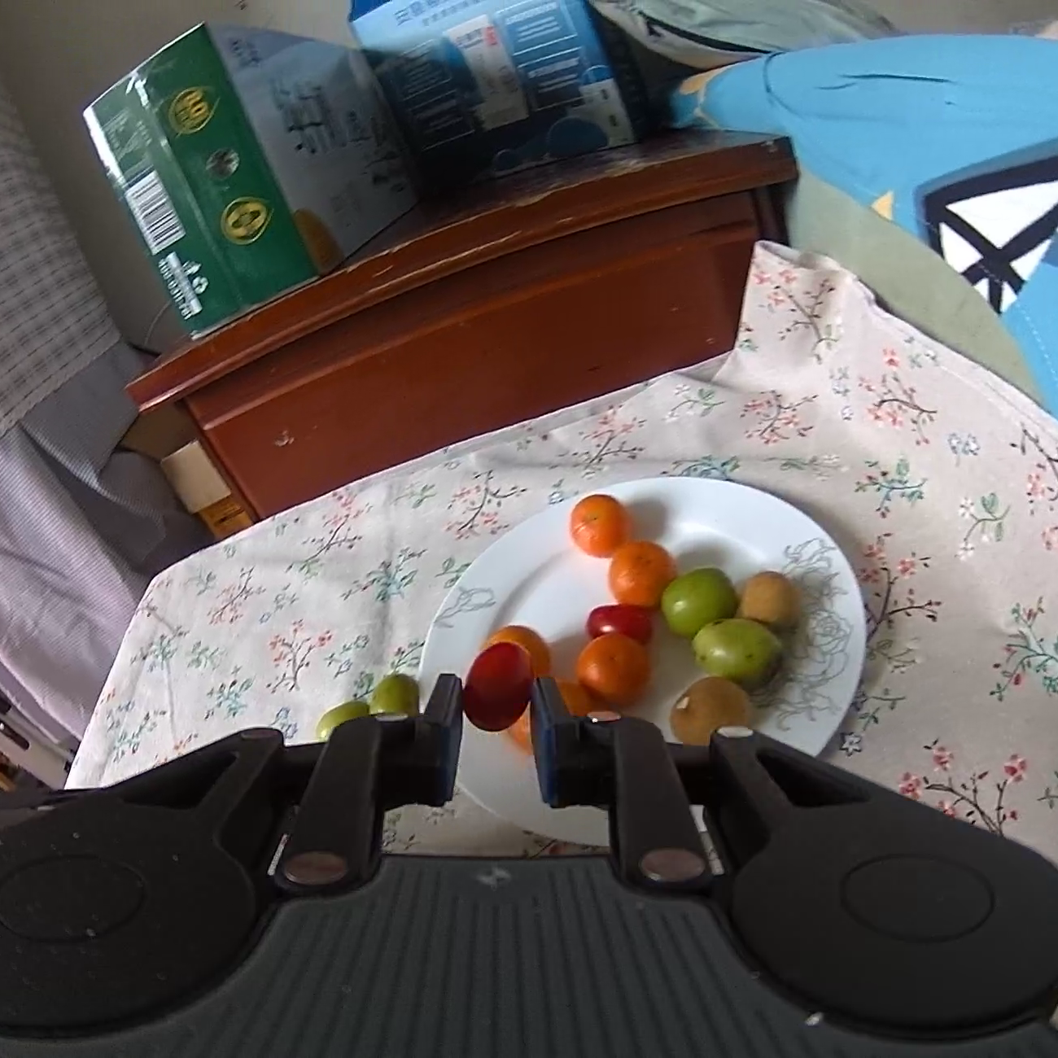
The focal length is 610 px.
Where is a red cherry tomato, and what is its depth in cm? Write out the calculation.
Location: (498, 684)
Endpoints: (488, 730), (507, 641)
Apparent size = √((507 − 488)² + (730 − 641)²) = 91 px
Real size ≈ 2.2 cm
Depth = focal length × real size ÷ apparent size = 610 × 2.2 ÷ 91 = 14.7 cm
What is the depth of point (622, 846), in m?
0.062
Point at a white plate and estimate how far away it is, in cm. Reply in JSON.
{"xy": [530, 578], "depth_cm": 31.8}
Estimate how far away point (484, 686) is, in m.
0.141
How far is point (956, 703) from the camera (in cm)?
18.1
